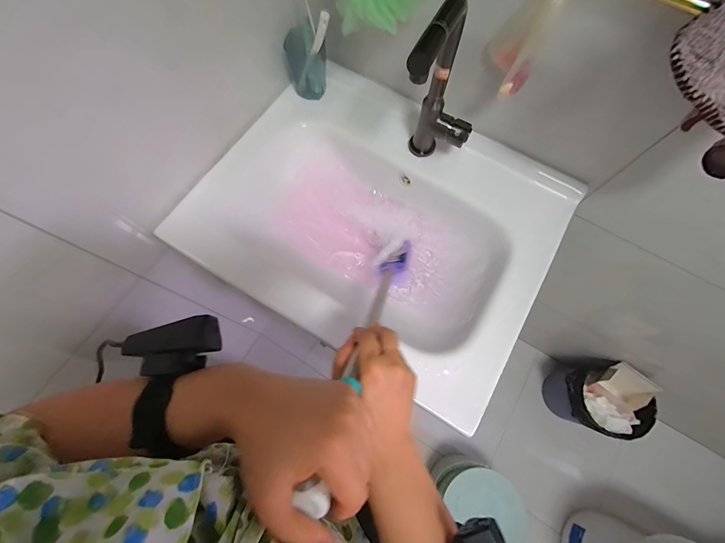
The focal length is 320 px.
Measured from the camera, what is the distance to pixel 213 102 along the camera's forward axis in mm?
570

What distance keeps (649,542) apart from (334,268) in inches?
45.60

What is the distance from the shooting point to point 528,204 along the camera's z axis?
581mm

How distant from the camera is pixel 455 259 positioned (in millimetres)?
638

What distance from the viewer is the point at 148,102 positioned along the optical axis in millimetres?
489

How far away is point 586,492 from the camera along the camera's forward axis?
1.291 meters

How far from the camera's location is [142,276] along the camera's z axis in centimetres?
59.2

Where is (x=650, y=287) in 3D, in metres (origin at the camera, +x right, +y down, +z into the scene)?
(0.939, 0.051, 1.027)

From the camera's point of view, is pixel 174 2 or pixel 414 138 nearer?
pixel 174 2

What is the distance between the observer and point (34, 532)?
15.1cm

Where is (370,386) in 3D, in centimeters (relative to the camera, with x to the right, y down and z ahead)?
(0.7, 10.6, 28.9)

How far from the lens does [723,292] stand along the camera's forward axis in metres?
0.899

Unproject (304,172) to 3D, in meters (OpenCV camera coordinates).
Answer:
(-0.116, -0.197, 0.625)

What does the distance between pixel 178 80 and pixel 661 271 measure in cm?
138.4

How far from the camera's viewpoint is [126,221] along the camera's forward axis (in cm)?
54.1

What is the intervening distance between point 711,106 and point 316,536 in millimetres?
469

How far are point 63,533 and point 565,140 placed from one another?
0.739m

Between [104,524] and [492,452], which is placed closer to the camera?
[104,524]

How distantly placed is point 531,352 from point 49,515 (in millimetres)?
1533

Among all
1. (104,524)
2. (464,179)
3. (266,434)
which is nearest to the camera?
(104,524)

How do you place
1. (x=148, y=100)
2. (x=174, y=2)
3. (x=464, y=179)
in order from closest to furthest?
(x=174, y=2) → (x=148, y=100) → (x=464, y=179)

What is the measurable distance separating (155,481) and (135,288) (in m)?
0.528
